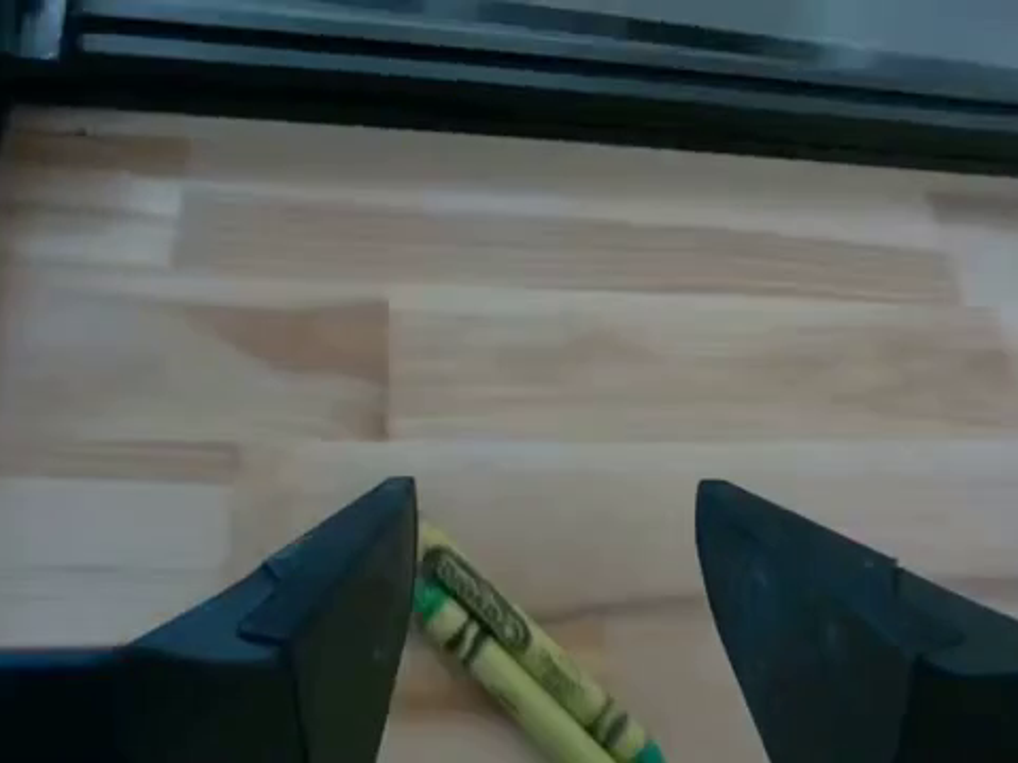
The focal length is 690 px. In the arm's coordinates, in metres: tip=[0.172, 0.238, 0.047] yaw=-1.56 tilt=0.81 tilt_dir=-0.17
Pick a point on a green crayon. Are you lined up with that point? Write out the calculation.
Green crayon: pixel (513, 647)
Going straight down, the gripper lands at: (498, 574)
Error right in the picture ≈ 0.003 m
Error up in the picture ≈ -0.016 m
Picture right, in the arm's axes = (cos(yaw), sin(yaw)) = (cos(-1.56), sin(-1.56)) = (0.011, -1.000)
Picture up, in the arm's axes = (-sin(yaw), cos(yaw)) = (1.000, 0.011)
Move = error right × picture right + error up × picture up = 0.003 × (0.011, -1.000) + (-0.016) × (1.000, 0.011) = (-0.016, -0.003) m
Goal = tip + move = (0.172, 0.238) + (-0.016, -0.003) = (0.156, 0.235) m
Distance to move = √((-0.016)² + (-0.003)²) = 0.016 m
Lined up (within 0.02 m)? 0.016 < 0.02, so yes
